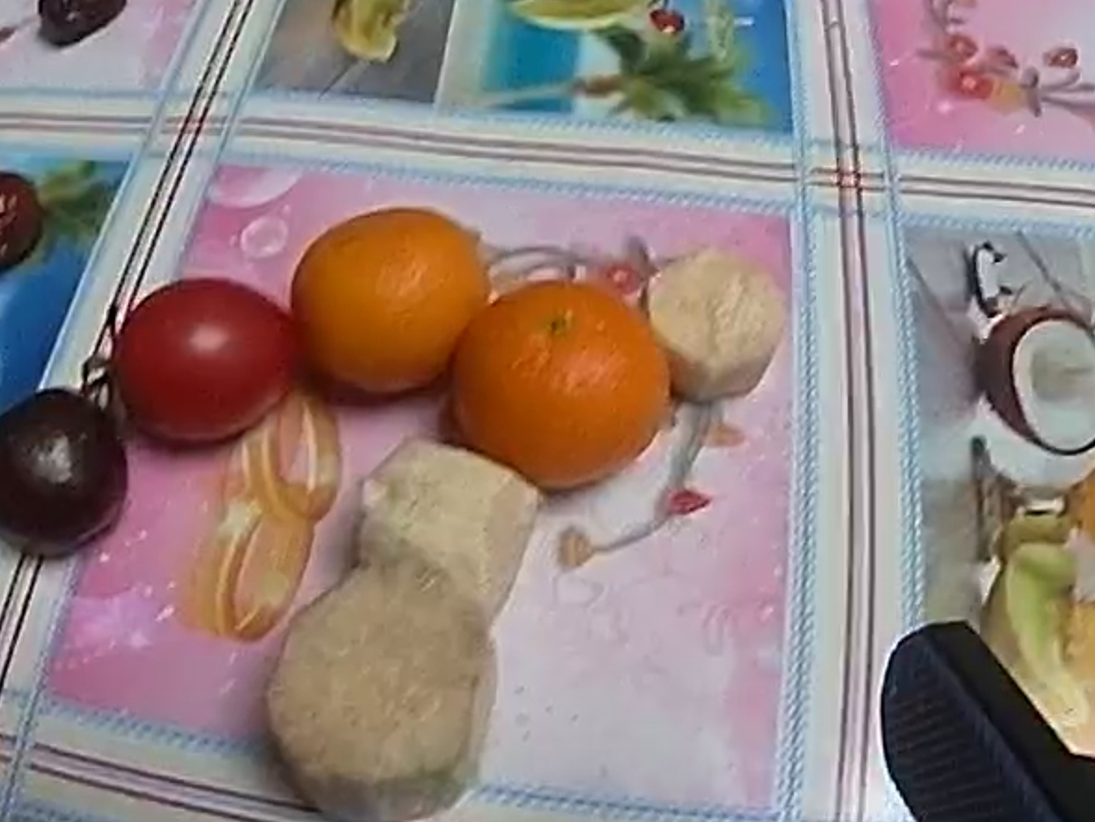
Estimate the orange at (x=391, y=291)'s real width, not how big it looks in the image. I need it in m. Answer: Close to 0.031 meters.
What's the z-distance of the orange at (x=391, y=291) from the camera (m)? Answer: Approximately 0.191 meters.
